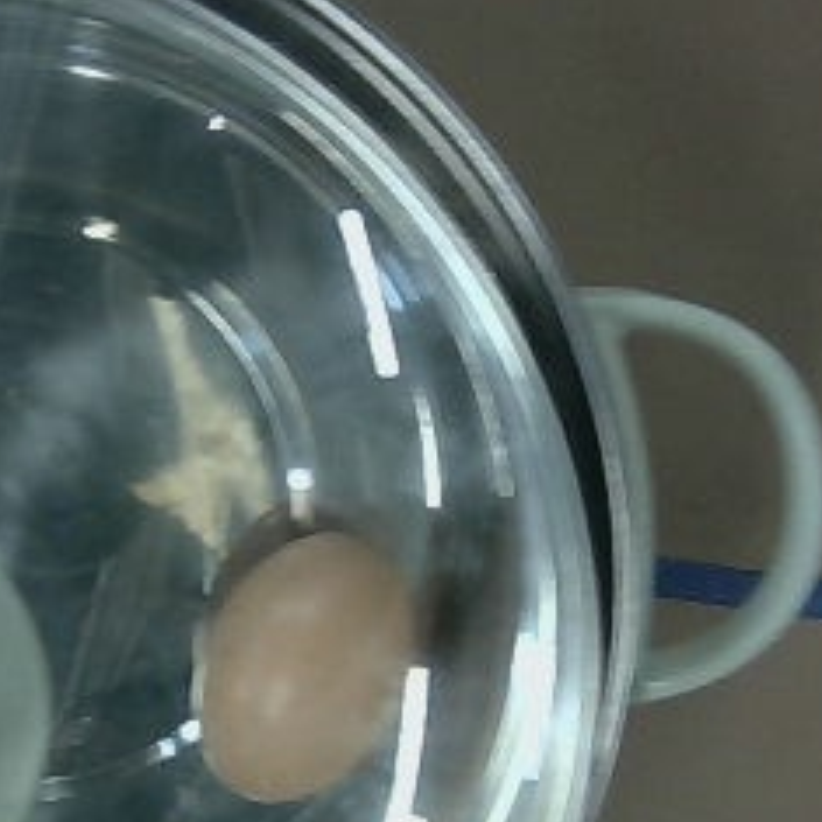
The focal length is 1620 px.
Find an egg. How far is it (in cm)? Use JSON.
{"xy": [309, 641], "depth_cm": 31.2}
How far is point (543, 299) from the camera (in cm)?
26.1
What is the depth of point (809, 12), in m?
0.376
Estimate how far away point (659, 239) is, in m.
0.384
